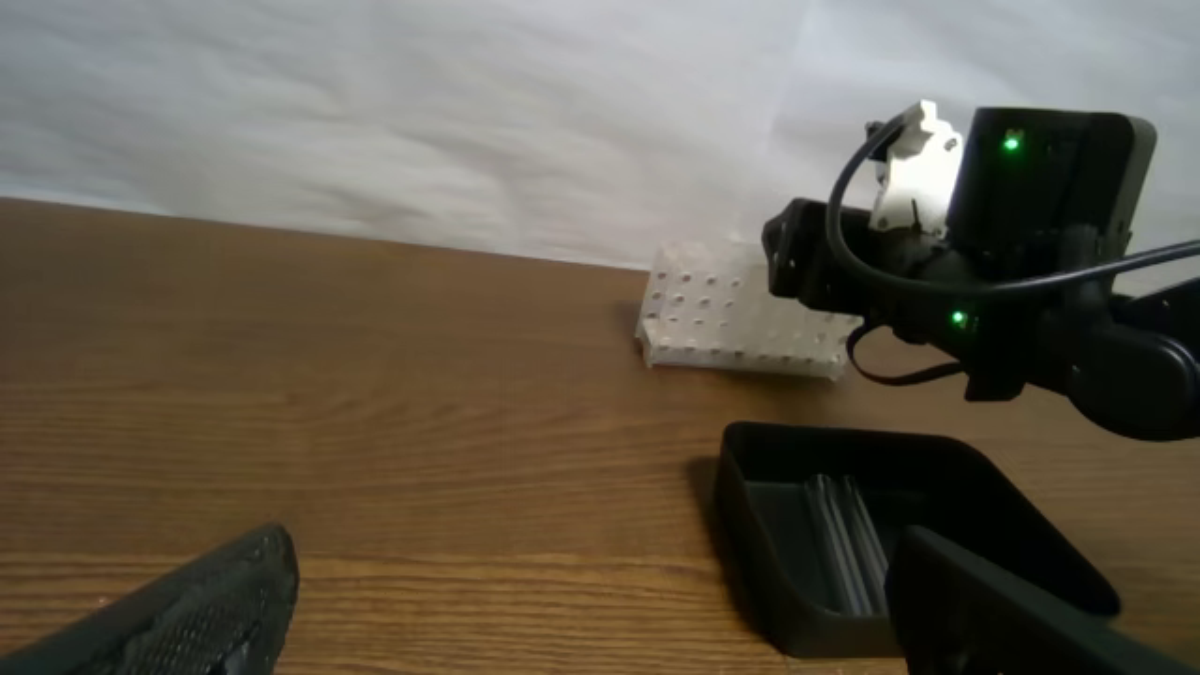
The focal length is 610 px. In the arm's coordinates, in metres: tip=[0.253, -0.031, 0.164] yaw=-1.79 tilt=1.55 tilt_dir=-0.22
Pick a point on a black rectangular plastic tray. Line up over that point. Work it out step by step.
Black rectangular plastic tray: at (930, 484)
Where the gripper would land: below the picture
Error right in the picture ~ 0.249 m
Error up in the picture ~ 0.259 m
Picture right, in the arm's axes = (cos(yaw), sin(yaw)) = (cos(-1.79), sin(-1.79)) = (-0.217, -0.976)
Picture up, in the arm's axes = (-sin(yaw), cos(yaw)) = (0.976, -0.217)
Move = error right * picture right + error up * picture up = 0.249 * (-0.217, -0.976) + 0.259 * (0.976, -0.217) = (0.199, -0.299) m
Target = tip + move = (0.253, -0.031) + (0.199, -0.299) = (0.452, -0.330) m
Length of the move = sqrt(0.199**2 + (-0.299)**2) = 0.359 m
Lined up before moving (within 0.02 m)? 0.359 >= 0.02, so no
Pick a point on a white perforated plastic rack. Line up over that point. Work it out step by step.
White perforated plastic rack: at (715, 325)
Where the gripper would land: below the picture
Error right in the picture ~ 0.107 m
Error up in the picture ~ 0.384 m
Picture right, in the arm's axes = (cos(yaw), sin(yaw)) = (cos(-1.79), sin(-1.79)) = (-0.217, -0.976)
Picture up, in the arm's axes = (-sin(yaw), cos(yaw)) = (0.976, -0.217)
Move = error right * picture right + error up * picture up = 0.107 * (-0.217, -0.976) + 0.384 * (0.976, -0.217) = (0.352, -0.188) m
Target = tip + move = (0.253, -0.031) + (0.352, -0.188) = (0.605, -0.219) m
Length of the move = sqrt(0.352**2 + (-0.188)**2) = 0.399 m
Lined up before moving (within 0.02 m)? 0.399 >= 0.02, so no
